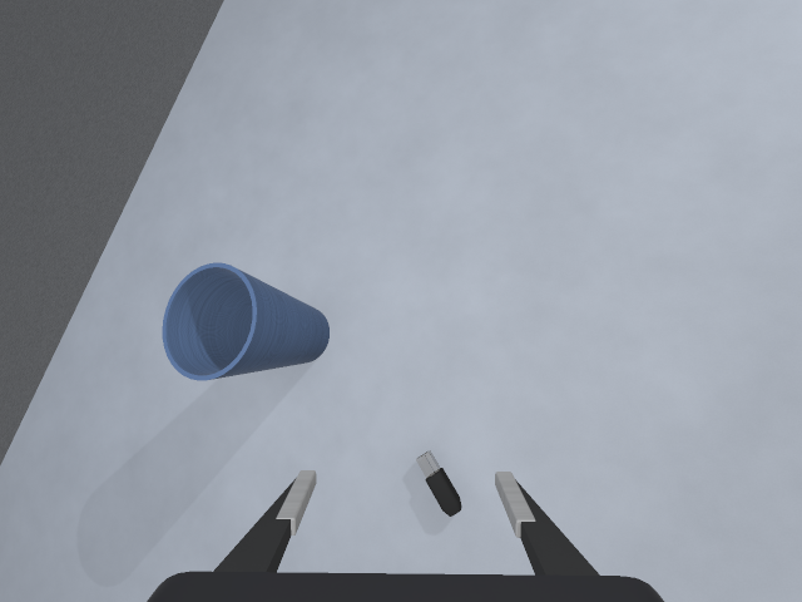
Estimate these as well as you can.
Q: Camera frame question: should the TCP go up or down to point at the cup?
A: up
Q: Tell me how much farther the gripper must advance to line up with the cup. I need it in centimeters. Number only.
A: 10.4
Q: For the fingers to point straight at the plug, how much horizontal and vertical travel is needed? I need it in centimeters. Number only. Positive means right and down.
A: (2.5, 5.5)
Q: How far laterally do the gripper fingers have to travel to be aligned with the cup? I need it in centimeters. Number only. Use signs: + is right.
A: -14.1
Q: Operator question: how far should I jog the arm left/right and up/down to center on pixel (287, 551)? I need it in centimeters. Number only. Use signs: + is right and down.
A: (-9.9, 13.5)
